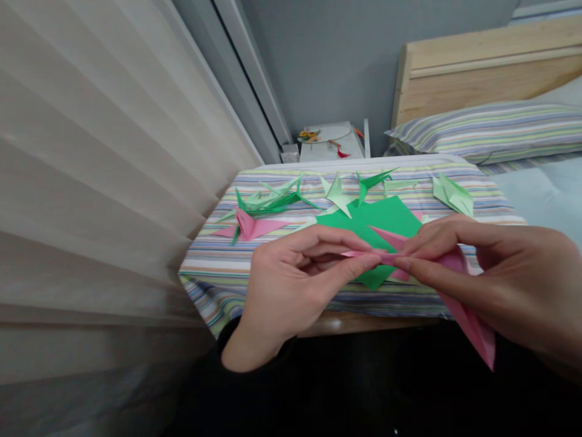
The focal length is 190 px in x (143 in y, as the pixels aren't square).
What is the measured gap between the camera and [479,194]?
0.256m

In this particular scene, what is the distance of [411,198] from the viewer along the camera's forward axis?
0.297 metres

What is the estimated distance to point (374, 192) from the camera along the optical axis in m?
0.330

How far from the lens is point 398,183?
0.303 m

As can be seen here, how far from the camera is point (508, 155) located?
502 mm

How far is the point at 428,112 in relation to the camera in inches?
29.64

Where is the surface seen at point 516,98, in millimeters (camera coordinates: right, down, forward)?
(979, -705, 669)

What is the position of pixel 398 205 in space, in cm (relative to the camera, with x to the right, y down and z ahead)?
(17.2, -2.8, 28.2)

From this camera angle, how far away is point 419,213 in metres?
0.267

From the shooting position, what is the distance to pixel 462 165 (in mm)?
316

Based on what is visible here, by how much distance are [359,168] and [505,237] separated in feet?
1.150

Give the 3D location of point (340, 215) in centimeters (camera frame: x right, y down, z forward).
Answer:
(8.1, -0.7, 30.4)

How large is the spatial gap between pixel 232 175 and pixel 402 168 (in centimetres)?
39.3

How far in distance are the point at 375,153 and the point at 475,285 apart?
4.237 ft

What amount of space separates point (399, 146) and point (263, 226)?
2.988ft

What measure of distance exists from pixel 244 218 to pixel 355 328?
0.385m

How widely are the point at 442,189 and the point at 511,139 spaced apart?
545 millimetres

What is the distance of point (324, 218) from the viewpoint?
308mm
